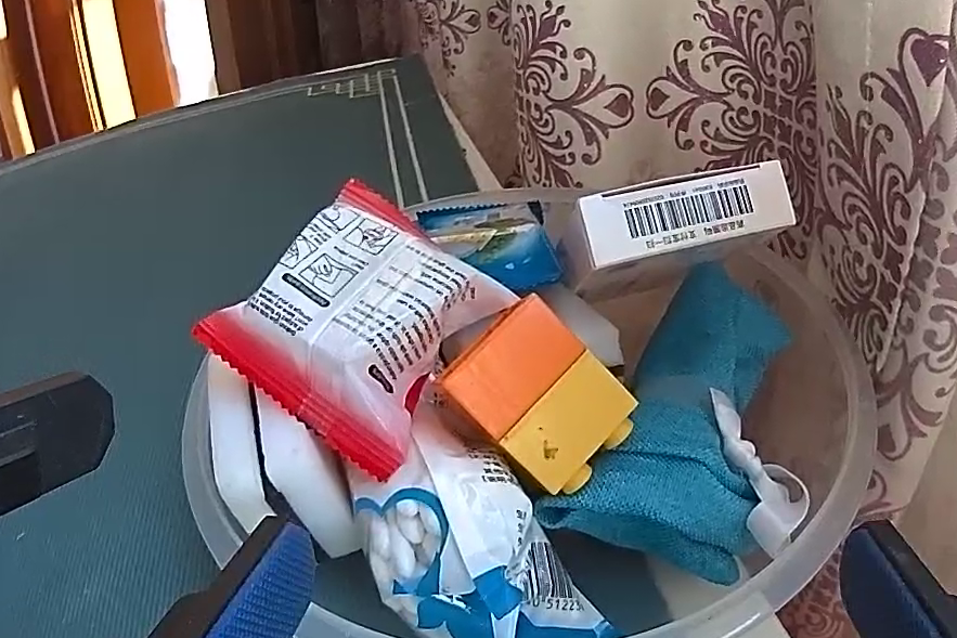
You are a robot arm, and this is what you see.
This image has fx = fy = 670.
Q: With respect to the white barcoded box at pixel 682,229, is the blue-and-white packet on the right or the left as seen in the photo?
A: Left
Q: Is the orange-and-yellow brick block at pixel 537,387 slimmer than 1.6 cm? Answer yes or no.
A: No
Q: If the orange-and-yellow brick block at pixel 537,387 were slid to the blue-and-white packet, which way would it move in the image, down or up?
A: Down
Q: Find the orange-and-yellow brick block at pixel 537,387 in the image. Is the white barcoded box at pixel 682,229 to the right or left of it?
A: Right
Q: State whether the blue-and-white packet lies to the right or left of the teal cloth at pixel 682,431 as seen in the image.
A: Left
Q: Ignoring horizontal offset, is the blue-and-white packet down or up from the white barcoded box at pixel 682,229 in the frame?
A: Down
